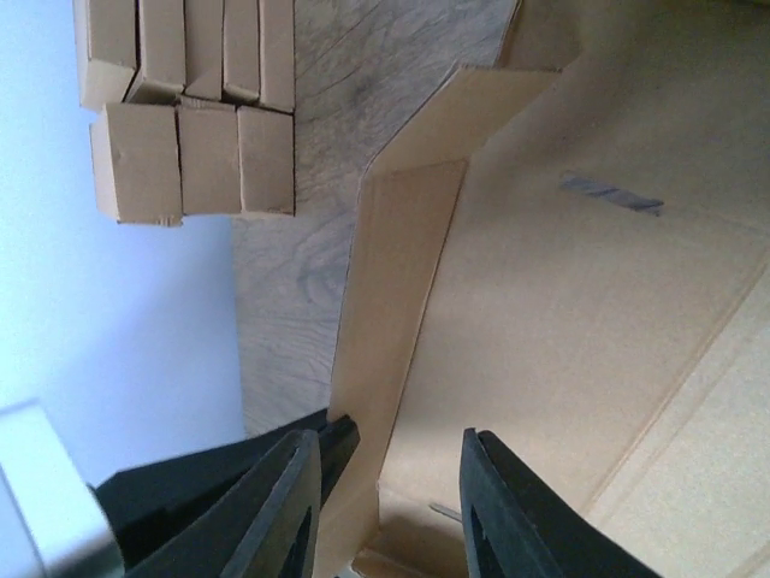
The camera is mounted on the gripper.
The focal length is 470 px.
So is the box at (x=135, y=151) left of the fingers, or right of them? left
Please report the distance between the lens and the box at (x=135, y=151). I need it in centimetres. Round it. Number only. 37
